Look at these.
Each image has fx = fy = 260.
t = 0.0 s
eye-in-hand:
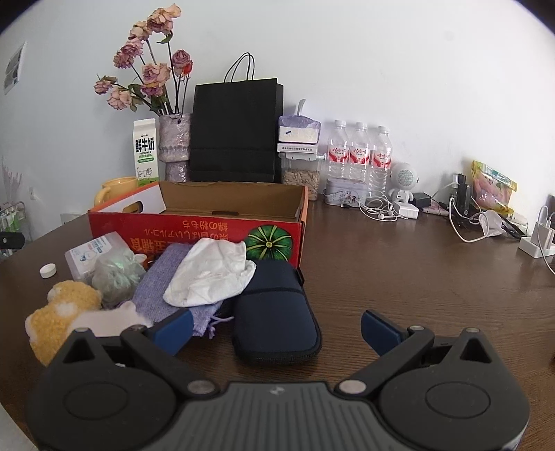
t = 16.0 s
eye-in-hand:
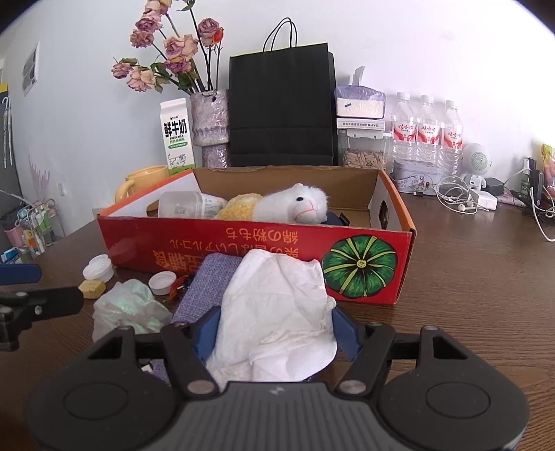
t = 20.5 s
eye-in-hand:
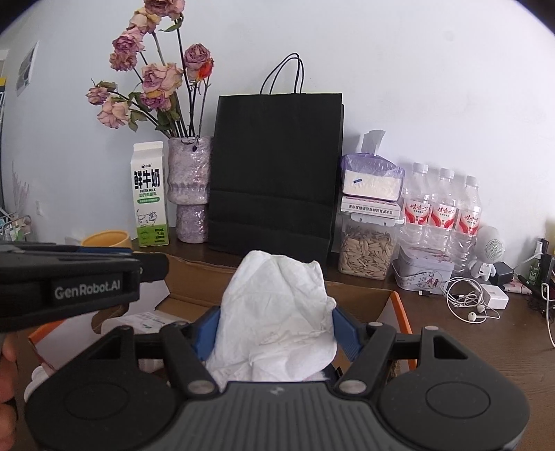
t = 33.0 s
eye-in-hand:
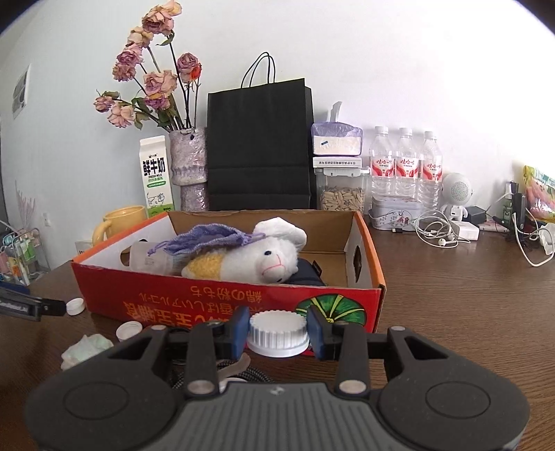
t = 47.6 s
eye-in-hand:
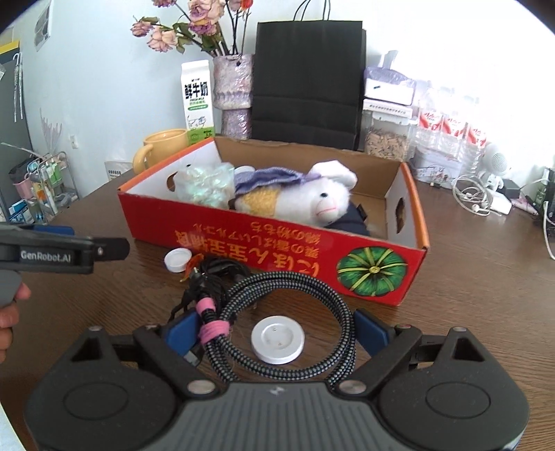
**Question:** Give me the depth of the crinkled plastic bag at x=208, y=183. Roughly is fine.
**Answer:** Maybe 228 millimetres.

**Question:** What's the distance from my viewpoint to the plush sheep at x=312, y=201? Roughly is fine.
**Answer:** I'd say 243 millimetres.

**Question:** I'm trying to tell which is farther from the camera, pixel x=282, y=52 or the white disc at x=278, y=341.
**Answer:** Pixel x=282, y=52, by depth.

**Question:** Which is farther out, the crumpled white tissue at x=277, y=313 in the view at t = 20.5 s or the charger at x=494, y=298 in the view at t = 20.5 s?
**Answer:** The charger, it's more distant.

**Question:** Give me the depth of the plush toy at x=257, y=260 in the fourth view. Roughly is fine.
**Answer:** Around 234 millimetres.

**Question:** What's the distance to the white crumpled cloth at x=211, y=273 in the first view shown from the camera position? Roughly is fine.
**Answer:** Around 235 millimetres.

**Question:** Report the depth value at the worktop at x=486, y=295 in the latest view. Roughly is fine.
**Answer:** That's 228 millimetres.

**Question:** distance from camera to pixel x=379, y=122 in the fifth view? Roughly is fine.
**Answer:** Pixel x=379, y=122 in the fifth view sits about 453 millimetres away.

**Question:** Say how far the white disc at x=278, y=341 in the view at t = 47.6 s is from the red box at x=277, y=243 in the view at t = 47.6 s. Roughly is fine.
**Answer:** roughly 81 millimetres

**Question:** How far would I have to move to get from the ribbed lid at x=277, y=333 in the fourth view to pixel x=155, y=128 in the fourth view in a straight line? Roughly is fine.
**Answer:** My estimate is 841 millimetres.

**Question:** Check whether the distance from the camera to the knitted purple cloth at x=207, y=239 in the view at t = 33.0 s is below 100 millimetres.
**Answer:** no

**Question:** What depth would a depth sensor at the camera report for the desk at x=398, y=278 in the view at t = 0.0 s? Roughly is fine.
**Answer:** Depth: 323 millimetres.

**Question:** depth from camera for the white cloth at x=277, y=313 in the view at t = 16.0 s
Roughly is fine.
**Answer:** The depth is 138 millimetres.

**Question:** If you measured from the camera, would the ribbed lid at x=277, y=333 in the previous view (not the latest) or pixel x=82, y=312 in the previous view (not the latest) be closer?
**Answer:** The ribbed lid at x=277, y=333 in the previous view (not the latest) is in front.

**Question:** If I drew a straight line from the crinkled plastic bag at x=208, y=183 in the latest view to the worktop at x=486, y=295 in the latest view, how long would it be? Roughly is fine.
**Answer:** About 330 millimetres, straight-line.

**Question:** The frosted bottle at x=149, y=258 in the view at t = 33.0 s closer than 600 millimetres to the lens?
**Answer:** yes

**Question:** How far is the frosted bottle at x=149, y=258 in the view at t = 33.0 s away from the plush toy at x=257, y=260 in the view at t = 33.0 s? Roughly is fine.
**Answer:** Roughly 137 millimetres.

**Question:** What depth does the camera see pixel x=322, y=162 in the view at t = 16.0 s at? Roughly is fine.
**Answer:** Around 542 millimetres.

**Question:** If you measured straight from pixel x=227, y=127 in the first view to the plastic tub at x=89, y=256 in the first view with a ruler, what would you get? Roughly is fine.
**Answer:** Close to 523 millimetres.

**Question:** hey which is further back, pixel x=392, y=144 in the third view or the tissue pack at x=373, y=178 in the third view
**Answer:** Looks like pixel x=392, y=144 in the third view.

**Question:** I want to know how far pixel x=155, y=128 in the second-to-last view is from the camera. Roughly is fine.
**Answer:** It's 709 millimetres away.

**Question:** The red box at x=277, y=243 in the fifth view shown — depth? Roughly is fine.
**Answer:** Around 219 millimetres.

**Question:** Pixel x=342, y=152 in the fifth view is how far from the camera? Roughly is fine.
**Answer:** Roughly 363 millimetres.

